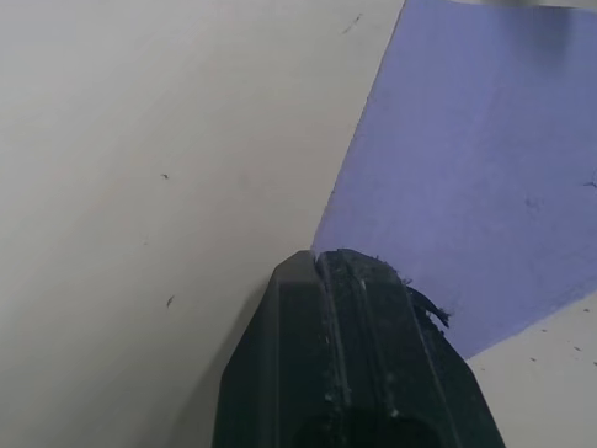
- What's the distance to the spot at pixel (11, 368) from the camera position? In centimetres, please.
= 8.7
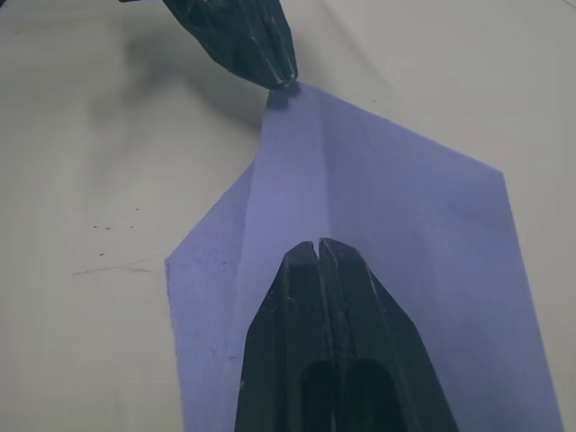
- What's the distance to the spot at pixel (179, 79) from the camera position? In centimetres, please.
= 15.4
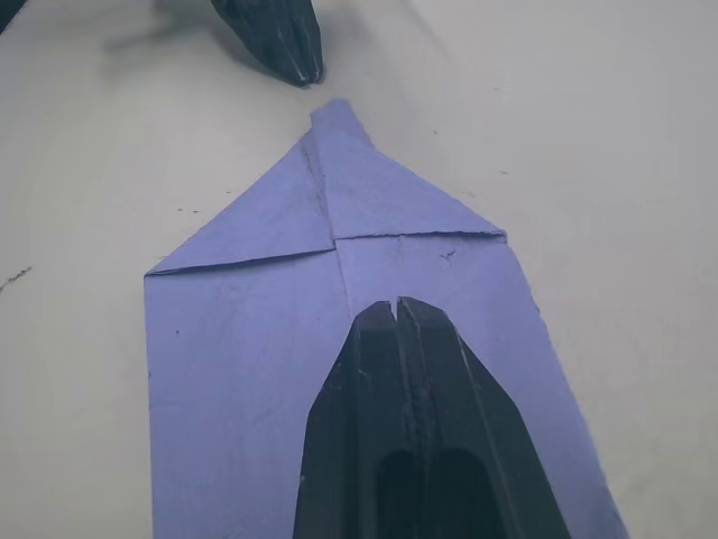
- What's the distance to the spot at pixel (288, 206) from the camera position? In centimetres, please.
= 12.6
